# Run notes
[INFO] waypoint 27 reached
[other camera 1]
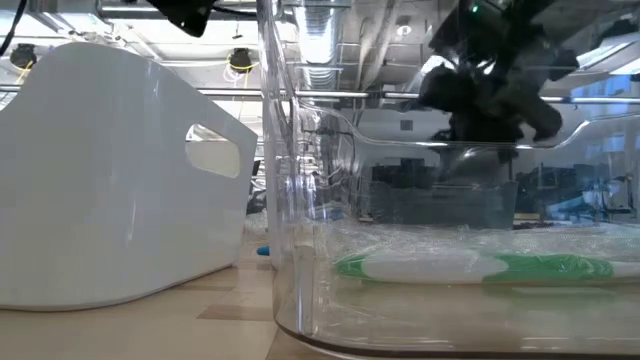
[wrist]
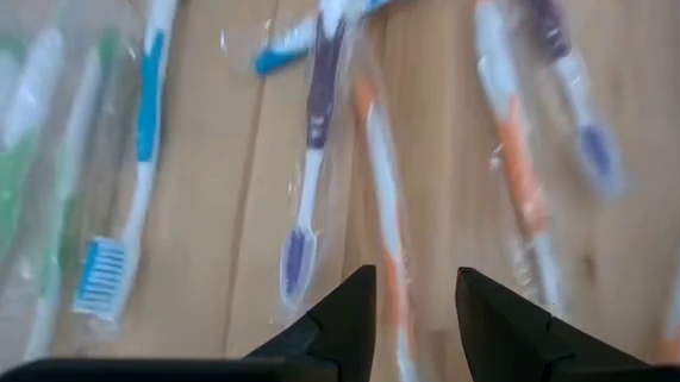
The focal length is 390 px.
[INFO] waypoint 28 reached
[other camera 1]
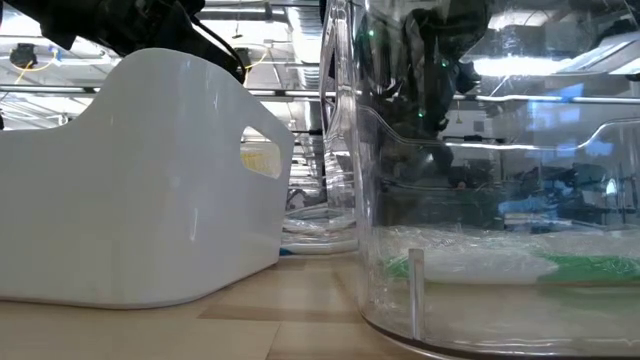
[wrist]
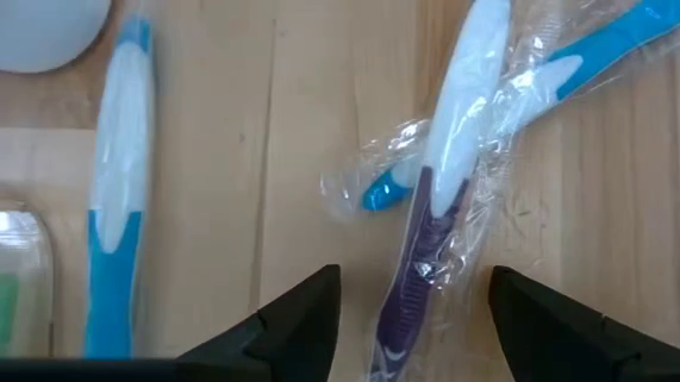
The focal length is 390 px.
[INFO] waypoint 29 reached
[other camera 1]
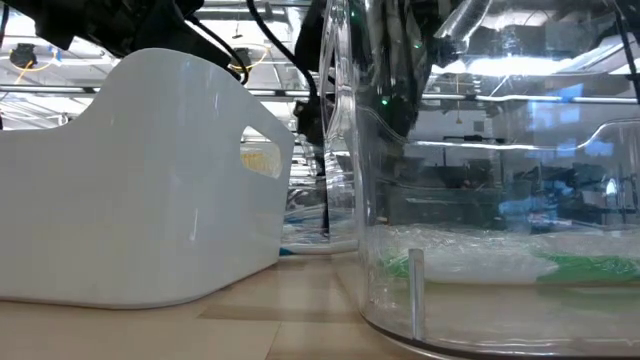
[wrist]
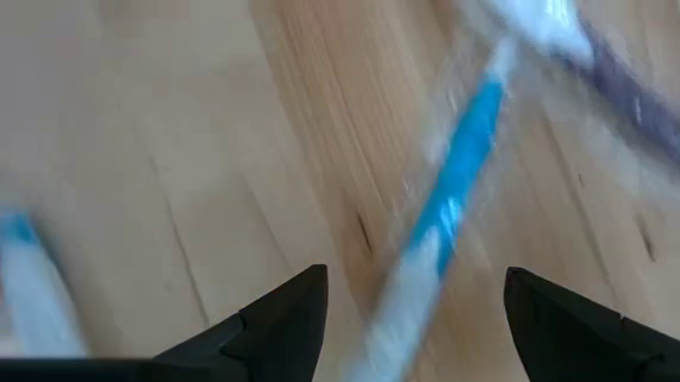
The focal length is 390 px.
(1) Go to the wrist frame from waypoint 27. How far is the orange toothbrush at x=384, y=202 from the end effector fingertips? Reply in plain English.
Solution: The gap is 6.0 centimetres.
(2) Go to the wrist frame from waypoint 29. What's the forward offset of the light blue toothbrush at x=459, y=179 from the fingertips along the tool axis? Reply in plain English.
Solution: Approx. 1.9 centimetres.
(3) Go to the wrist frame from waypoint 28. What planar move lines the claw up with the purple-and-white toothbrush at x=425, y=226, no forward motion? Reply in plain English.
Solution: 0.1 centimetres right and 1.8 centimetres up in the end effector's frame.
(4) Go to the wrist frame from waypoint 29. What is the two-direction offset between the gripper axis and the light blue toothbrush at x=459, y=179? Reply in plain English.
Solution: 1.3 centimetres right and 2.5 centimetres up in the end effector's frame.
